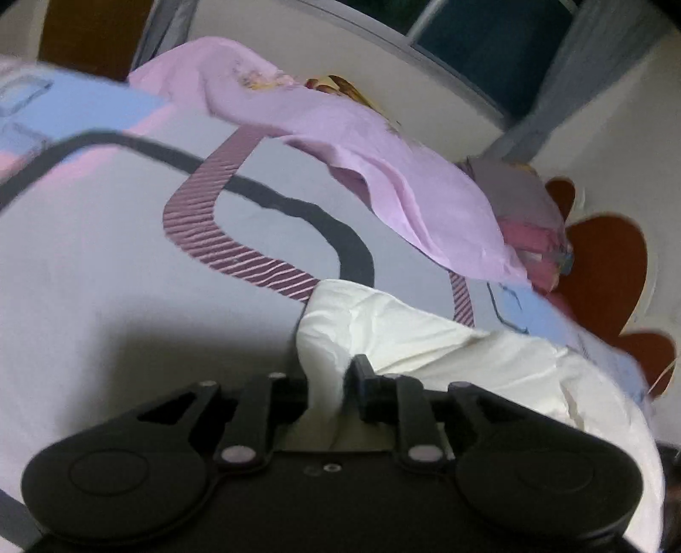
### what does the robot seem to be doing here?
it looks like it's handling a piece of fabric on a bed, maybe to fold or tidy it.

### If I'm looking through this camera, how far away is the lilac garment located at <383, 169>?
around 30.3 centimeters

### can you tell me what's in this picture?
a black gripper is at a cream cloth on a bed with a grey patterned sheet, with a lilac cloth, some folded fabric and a curtained window further back.

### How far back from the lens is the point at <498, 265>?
around 38.7 centimeters

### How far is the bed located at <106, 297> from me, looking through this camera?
around 12.2 centimeters

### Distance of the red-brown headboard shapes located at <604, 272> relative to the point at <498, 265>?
around 123.5 centimeters

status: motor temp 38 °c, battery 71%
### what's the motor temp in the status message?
38 °c

